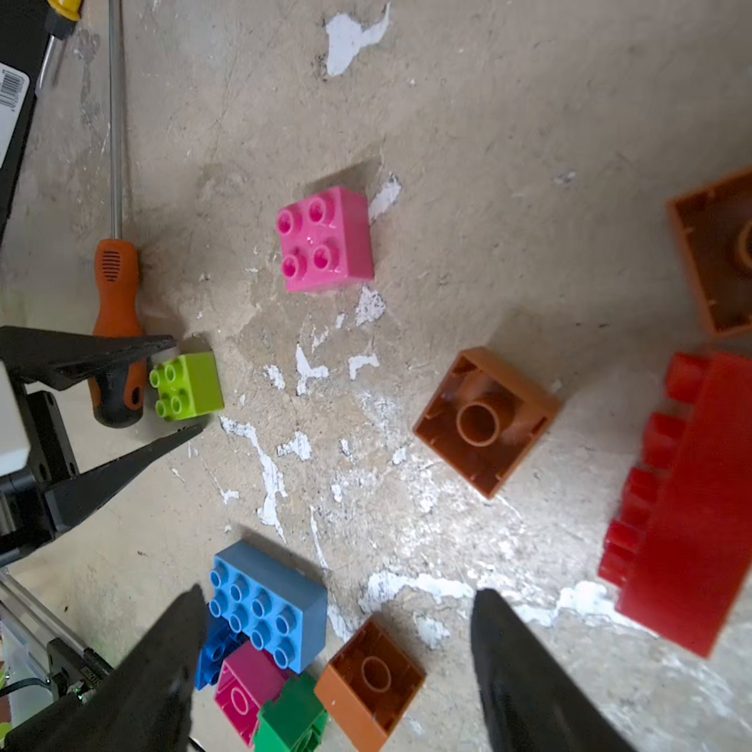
How far does the hand need to go straight ahead to be even with the screwdriver near (116,324)? I need it in centimetres.
Depth-wise, along the approach, the screwdriver near (116,324) lies in front of the fingers by 18.1 cm.

Determine whether the screwdriver near (116,324) is positioned to the right of the gripper in the frame. Reply YES or NO.
NO

